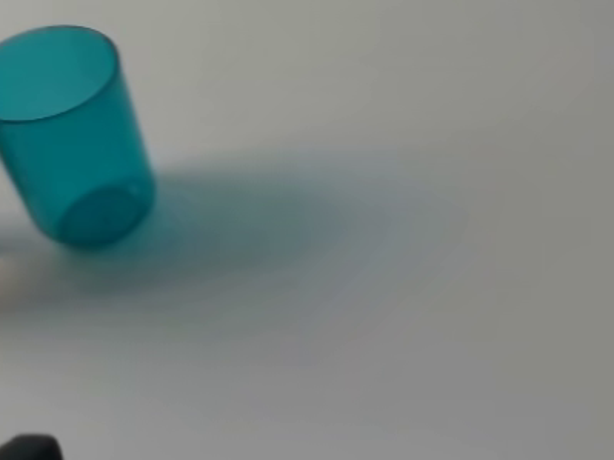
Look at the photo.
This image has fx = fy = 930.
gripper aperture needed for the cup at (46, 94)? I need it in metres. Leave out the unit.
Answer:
0.06
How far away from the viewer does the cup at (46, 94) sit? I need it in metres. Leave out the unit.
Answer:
0.46
